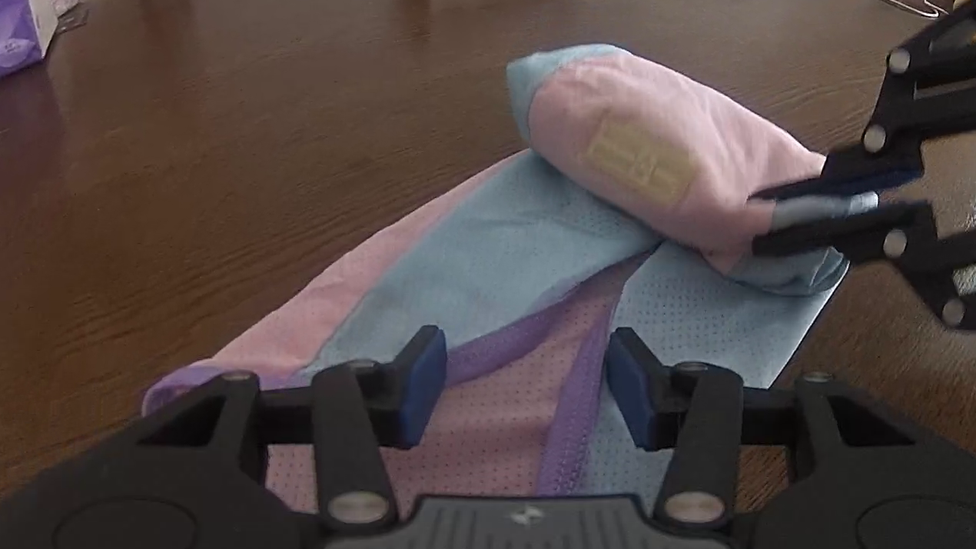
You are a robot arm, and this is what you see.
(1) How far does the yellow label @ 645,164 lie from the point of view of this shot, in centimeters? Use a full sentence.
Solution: Relative to the camera, the yellow label @ 645,164 sits at a depth of 19.7cm.
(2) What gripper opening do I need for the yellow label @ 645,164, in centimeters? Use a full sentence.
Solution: The width across the yellow label @ 645,164 works out to 2.0cm.
